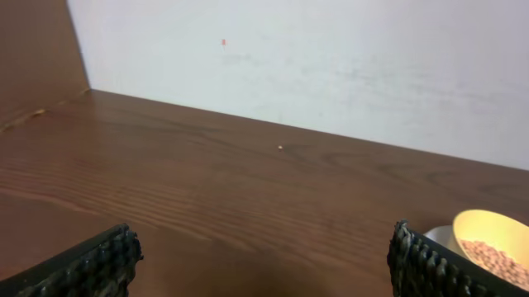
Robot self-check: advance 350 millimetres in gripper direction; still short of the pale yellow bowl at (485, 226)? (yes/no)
No.
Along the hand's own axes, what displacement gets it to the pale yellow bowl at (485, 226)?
Right 275 millimetres, down 162 millimetres, forward 187 millimetres.
